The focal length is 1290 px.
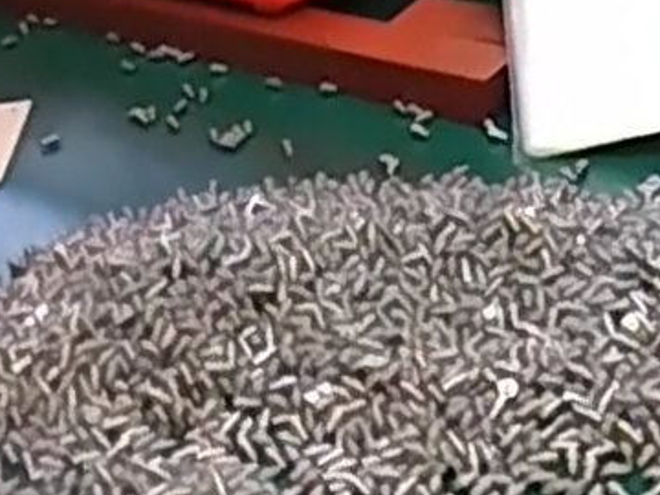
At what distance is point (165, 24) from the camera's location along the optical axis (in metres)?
0.732

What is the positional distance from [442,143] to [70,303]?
21.1 centimetres

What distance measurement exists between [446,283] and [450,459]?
0.306 ft

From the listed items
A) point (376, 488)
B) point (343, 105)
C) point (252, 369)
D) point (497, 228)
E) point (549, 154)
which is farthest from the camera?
point (343, 105)

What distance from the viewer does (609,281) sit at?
0.475 metres

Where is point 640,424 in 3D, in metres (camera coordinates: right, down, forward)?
(0.101, 0.057, 0.425)

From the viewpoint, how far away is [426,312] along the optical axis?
19.01 inches

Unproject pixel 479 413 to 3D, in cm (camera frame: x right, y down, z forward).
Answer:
(5.0, 5.5, 43.4)

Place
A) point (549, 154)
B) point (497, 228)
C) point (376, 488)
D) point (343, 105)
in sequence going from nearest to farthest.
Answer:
point (376, 488) → point (497, 228) → point (549, 154) → point (343, 105)

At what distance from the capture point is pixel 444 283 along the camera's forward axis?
1.628 ft

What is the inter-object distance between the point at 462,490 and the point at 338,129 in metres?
0.275

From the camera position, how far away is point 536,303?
48.3cm

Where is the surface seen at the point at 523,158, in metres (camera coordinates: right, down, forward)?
(0.089, -0.041, 0.593)

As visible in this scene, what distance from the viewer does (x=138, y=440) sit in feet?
1.454

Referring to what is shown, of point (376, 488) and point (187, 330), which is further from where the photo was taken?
point (187, 330)

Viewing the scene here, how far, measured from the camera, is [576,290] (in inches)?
18.85

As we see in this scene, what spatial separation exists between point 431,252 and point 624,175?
0.380 feet

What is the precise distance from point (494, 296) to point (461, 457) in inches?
3.47

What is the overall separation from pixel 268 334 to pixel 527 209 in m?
0.128

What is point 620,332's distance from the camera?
1.484ft

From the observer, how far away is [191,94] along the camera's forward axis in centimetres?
66.9

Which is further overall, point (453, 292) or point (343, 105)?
point (343, 105)

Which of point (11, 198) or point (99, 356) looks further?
point (11, 198)
